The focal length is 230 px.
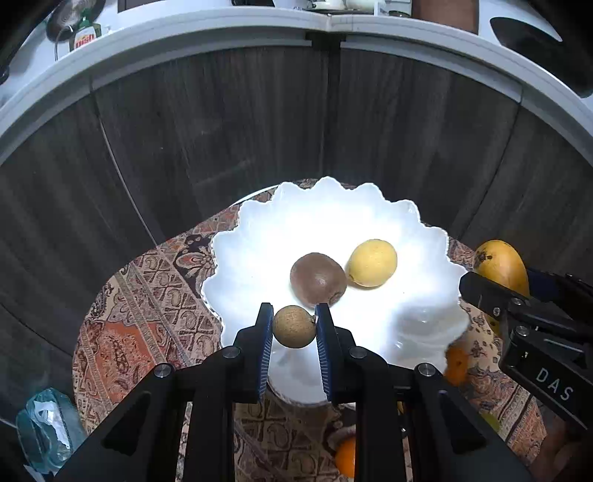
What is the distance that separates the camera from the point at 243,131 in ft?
1.226

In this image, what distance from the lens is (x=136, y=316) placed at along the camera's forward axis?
0.243 m

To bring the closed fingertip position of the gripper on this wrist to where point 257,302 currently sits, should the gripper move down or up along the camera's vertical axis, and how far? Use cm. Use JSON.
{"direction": "down", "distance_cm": 2.2}

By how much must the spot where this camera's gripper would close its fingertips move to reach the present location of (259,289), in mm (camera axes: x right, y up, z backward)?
(-40, -9, -128)

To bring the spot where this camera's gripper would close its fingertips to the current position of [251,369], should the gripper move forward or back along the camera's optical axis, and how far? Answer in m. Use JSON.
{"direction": "back", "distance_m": 0.061}

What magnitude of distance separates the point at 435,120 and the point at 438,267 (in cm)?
24.8

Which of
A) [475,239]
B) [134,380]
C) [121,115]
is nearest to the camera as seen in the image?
[134,380]

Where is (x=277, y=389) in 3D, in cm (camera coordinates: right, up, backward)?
(-1.2, -10.2, -14.7)

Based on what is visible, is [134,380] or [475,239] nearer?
[134,380]

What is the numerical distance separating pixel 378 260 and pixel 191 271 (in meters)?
0.241

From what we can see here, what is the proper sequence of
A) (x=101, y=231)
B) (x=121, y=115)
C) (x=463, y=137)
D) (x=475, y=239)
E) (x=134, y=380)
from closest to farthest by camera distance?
(x=134, y=380) → (x=121, y=115) → (x=463, y=137) → (x=101, y=231) → (x=475, y=239)

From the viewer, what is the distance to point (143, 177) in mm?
297

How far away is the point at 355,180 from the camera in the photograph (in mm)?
507

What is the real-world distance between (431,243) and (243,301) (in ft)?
0.785

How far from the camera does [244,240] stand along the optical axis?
26.6cm

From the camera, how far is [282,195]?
299 mm

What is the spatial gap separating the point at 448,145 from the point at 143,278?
528mm

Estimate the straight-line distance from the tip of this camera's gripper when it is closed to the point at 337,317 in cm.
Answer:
13.3

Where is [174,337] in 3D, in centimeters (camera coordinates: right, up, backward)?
(-14.1, -10.2, -22.9)

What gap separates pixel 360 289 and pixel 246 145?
0.330 meters

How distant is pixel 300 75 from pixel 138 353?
0.537 meters

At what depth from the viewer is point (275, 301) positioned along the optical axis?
10.06 inches

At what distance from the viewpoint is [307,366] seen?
20.5cm

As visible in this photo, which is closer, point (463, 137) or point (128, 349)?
point (128, 349)

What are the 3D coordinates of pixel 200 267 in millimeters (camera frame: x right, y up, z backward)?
(-129, -21, -297)

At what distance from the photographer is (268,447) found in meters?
0.157

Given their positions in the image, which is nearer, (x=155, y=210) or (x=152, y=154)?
(x=152, y=154)
